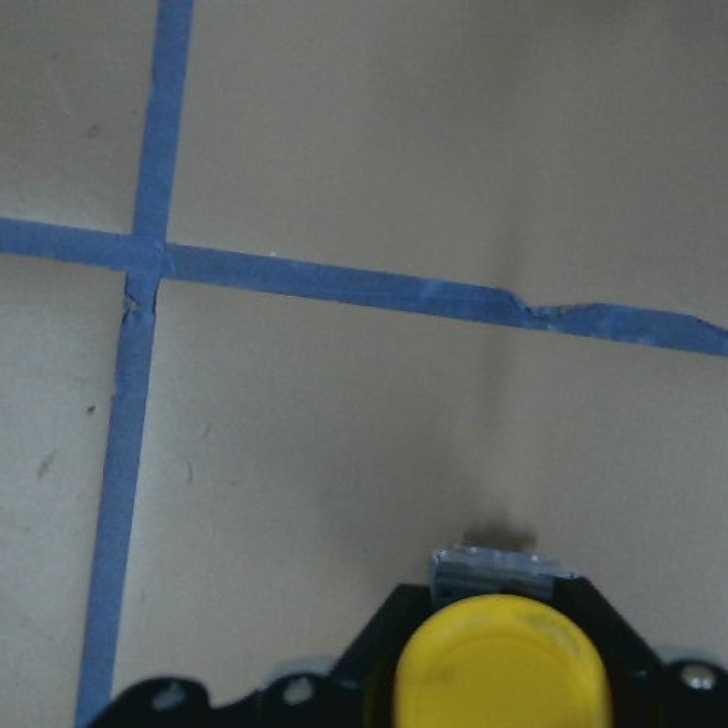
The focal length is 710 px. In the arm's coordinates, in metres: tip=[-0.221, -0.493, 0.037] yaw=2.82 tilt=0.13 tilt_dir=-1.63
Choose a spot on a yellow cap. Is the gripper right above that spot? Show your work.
Yellow cap: pixel (496, 660)
Going straight down, the gripper lands at: (488, 618)
Offset right in the picture ≈ 0.000 m
Offset up in the picture ≈ 0.007 m (measured in the arm's xy plane; from this camera angle, the point appears below the landing spot)
Picture right, in the arm's axes = (cos(yaw), sin(yaw)) = (cos(2.82), sin(2.82)) = (-0.949, 0.316)
Picture up, in the arm's axes = (-sin(yaw), cos(yaw)) = (-0.316, -0.949)
Move = offset right · picture right + offset up · picture up = 0.000 · (-0.949, 0.316) + 0.007 · (-0.316, -0.949) = (-0.002, -0.007) m
New position = tip + move = (-0.221, -0.493) + (-0.002, -0.007) = (-0.223, -0.500) m
Distance to move = √((-0.002)² + (-0.007)²) = 0.007 m
Lined up (within 0.02 m)? 0.007 < 0.02, so yes
